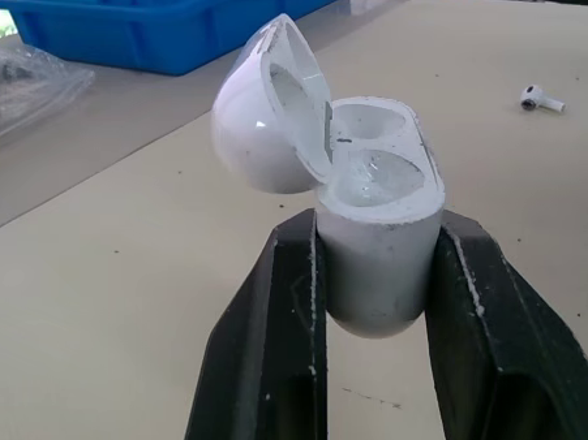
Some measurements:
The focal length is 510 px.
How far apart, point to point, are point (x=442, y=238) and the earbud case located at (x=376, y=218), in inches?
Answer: Around 0.6 inches
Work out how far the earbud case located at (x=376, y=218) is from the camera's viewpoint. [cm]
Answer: Around 7.1 centimeters
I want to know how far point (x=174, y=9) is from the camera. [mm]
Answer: Around 404 millimeters
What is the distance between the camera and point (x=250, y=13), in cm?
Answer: Around 49.4 centimeters
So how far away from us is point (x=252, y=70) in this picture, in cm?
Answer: Around 7.0 centimeters
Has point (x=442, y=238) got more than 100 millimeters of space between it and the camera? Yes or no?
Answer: No
